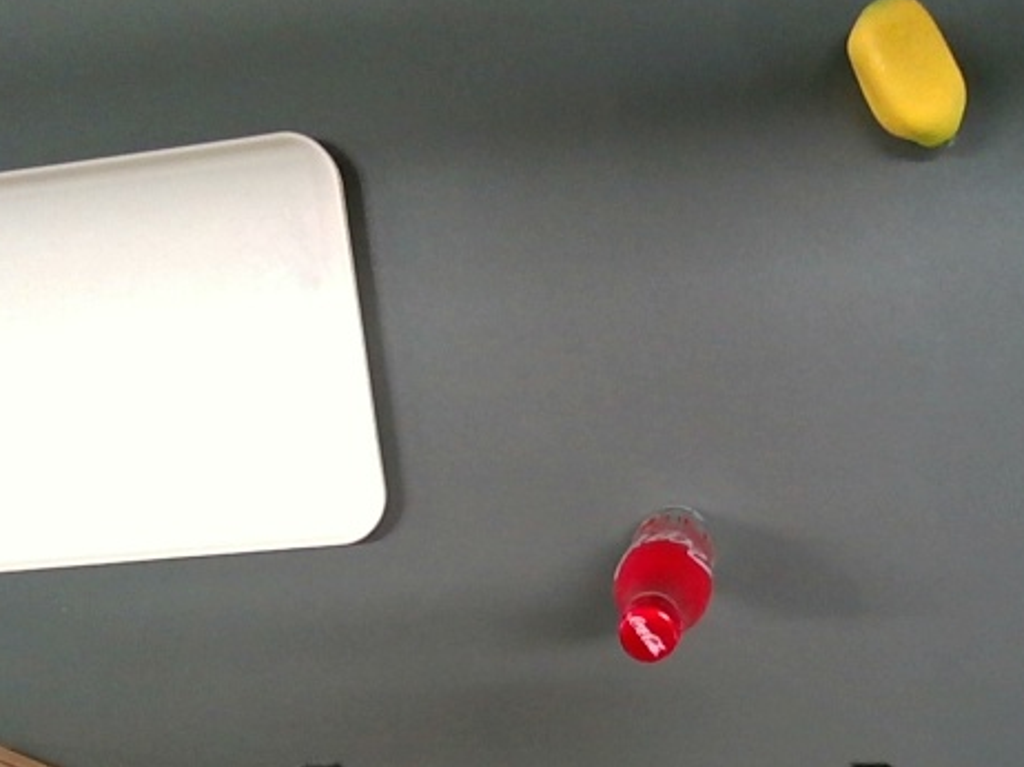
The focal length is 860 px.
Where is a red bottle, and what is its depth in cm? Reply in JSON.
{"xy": [663, 573], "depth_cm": 43.1}
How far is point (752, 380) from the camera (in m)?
0.55
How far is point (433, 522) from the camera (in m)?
0.58
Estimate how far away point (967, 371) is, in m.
0.54
